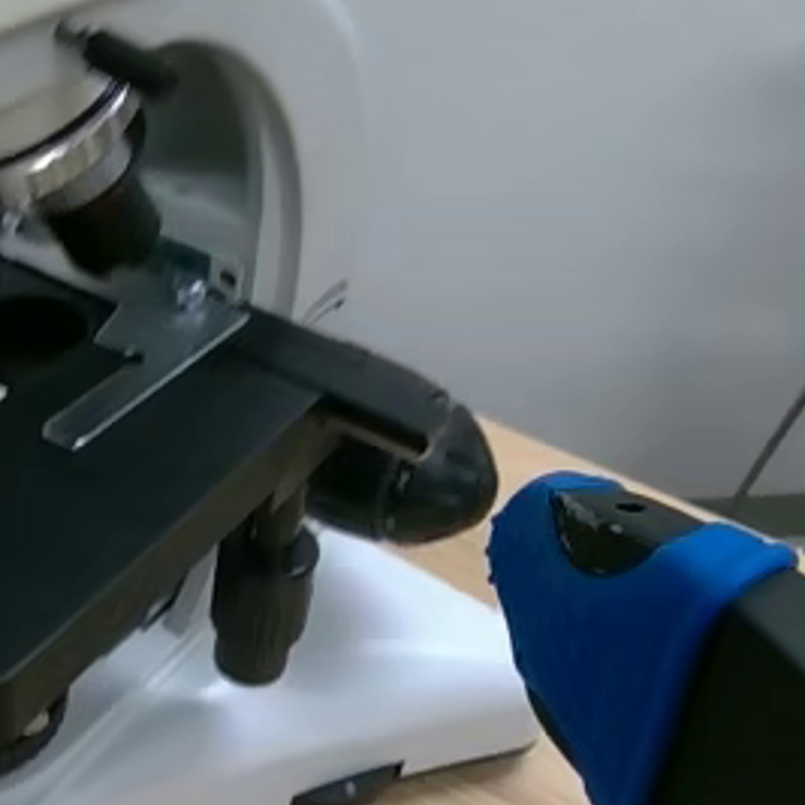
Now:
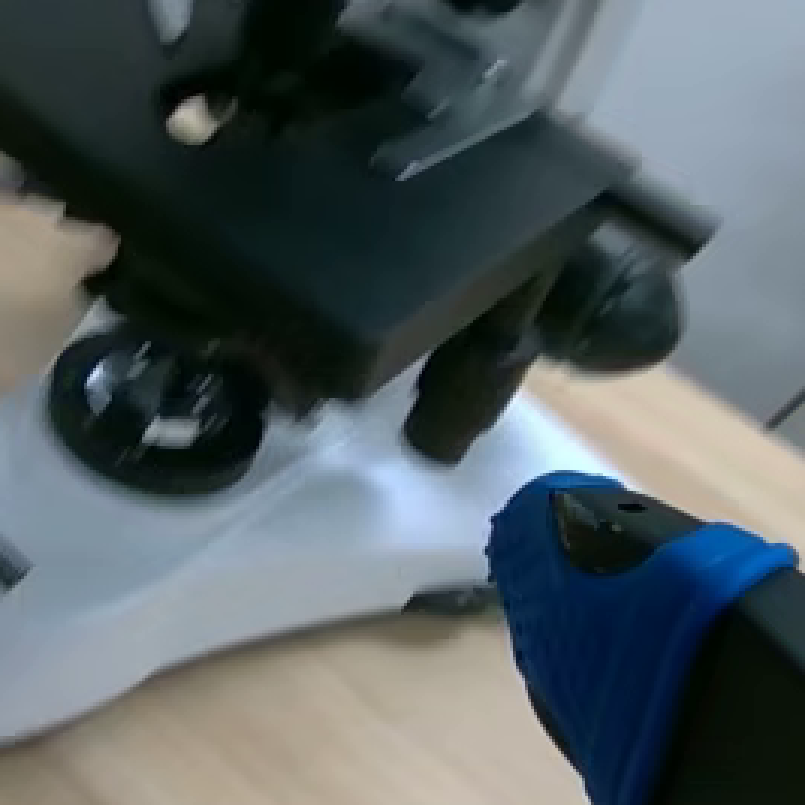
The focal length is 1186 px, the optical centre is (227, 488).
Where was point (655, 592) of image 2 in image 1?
on the gripper
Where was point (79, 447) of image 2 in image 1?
out of view
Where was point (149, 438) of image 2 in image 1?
out of view
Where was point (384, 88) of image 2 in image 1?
[81, 334]
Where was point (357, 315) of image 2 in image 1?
out of view
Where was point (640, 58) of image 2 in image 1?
[557, 107]
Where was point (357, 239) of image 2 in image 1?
[4, 553]
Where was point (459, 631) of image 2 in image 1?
out of view
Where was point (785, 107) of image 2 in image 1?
[713, 122]
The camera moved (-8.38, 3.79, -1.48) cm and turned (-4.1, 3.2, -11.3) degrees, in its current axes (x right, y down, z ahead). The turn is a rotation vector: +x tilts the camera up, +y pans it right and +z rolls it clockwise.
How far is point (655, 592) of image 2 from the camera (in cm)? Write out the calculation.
Same point in image 1: it moves with the camera, so can't triangulate
Estimated depth ≈ 10.1 cm
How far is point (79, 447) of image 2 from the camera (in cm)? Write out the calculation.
Same point in image 1: out of view, so can't triangulate
Estimated depth ≈ 33.3 cm
